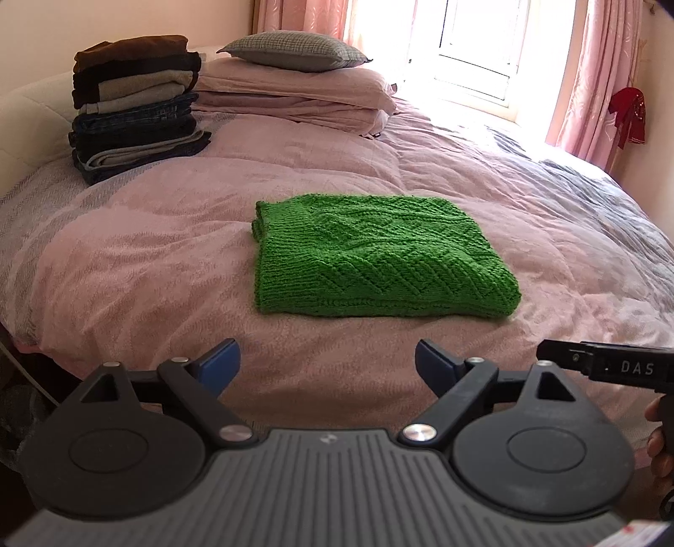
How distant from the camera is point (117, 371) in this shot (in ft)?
0.26

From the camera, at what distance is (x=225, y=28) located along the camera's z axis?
4.467 feet

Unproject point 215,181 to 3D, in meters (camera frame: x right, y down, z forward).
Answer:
(-0.183, -0.145, 0.481)

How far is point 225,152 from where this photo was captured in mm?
629

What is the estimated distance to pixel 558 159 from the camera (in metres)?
1.04

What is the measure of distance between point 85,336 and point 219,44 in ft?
5.88

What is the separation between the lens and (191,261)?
0.998 ft

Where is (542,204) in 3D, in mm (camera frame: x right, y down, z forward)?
(520, -157, 617)

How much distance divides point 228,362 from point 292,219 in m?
0.22

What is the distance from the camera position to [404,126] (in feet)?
3.17

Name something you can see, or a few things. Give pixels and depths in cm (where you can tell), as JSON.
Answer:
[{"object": "sunlit window", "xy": [476, 51]}, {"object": "green knitted sweater", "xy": [375, 257], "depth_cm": 27.2}, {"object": "pink bedspread", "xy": [148, 261], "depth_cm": 31.4}]

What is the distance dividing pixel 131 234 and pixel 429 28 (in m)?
2.67

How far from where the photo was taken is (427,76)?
7.179 ft

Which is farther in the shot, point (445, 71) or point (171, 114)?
point (445, 71)

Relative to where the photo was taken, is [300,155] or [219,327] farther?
[300,155]

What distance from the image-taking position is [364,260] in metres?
0.27

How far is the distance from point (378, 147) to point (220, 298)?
60.4 cm

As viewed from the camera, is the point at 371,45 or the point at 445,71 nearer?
the point at 371,45
